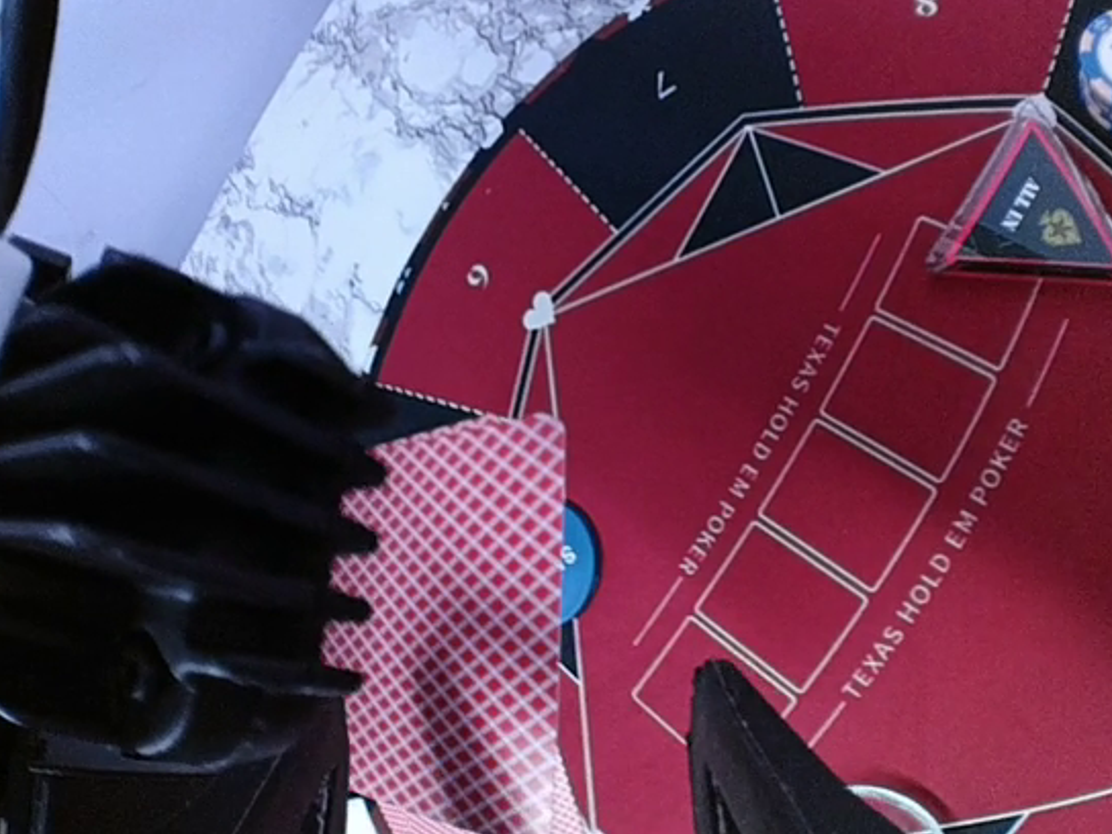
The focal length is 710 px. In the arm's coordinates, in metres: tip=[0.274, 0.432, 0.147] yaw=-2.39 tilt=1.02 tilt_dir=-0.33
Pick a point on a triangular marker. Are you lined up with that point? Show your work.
Triangular marker: pixel (1031, 217)
Spot straight below the gripper: (520, 703)
Error right in the image ≈ 0.102 m
Error up in the image ≈ 0.112 m
Image right, in the arm's axes = (cos(yaw), sin(yaw)) = (cos(-2.39), sin(-2.39)) = (-0.731, -0.683)
Image up, in the arm's axes = (-sin(yaw), cos(yaw)) = (0.683, -0.731)
Move = error right × image right + error up × image up = 0.102 × (-0.731, -0.683) + 0.112 × (0.683, -0.731) = (0.002, -0.152) m
Goal = tip + move = (0.274, 0.432) + (0.002, -0.152) = (0.276, 0.280) m
Distance to move = √(0.002² + (-0.152)²) = 0.152 m
Lined up (within 0.02 m)? 0.152 ≥ 0.02, so no
